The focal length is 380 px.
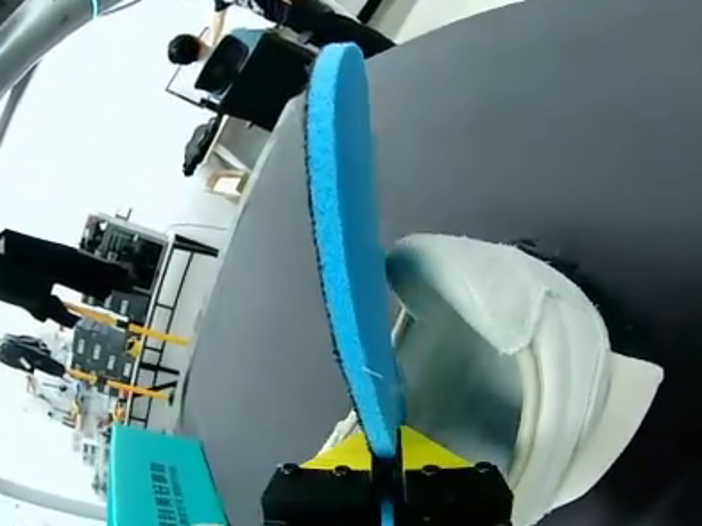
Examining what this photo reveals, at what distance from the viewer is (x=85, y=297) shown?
7.045 ft

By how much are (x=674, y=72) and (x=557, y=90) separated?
8.8 centimetres

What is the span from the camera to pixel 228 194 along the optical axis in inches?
95.64

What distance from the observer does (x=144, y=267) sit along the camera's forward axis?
2.299 m

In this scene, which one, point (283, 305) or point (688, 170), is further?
point (283, 305)

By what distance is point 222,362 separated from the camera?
0.562 m

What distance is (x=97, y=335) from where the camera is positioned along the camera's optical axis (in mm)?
2221

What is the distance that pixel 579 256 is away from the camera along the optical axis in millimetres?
173

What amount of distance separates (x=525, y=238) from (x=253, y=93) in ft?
5.454

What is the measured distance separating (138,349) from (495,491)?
9.009ft

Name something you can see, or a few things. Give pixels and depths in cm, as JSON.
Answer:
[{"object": "insole", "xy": [342, 240], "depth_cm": 7.7}]

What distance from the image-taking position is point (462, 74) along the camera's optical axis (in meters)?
0.313

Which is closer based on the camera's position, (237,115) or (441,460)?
(441,460)

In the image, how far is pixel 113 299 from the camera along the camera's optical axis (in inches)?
89.26

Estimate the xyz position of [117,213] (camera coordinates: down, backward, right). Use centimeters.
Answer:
(-39.8, -249.9, -180.5)

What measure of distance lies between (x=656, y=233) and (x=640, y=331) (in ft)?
0.163

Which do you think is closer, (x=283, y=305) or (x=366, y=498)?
(x=366, y=498)

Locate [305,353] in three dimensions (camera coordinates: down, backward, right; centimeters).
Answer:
(8.8, -36.4, -4.6)
